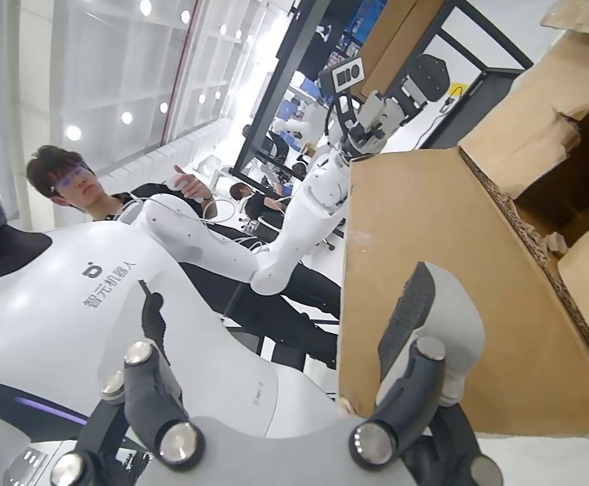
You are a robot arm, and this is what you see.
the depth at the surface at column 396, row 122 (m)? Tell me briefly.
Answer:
The camera is separated from the surface at column 396, row 122 by 0.378 m.
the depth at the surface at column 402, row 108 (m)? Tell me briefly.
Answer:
The camera is separated from the surface at column 402, row 108 by 0.372 m.
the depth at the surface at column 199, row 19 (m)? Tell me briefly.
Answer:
The camera is separated from the surface at column 199, row 19 by 4.444 m.
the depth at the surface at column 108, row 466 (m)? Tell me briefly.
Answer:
The camera is separated from the surface at column 108, row 466 by 0.065 m.
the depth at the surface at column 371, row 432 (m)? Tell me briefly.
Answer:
The camera is separated from the surface at column 371, row 432 by 0.062 m.
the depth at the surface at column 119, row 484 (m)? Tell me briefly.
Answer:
The camera is separated from the surface at column 119, row 484 by 0.063 m.
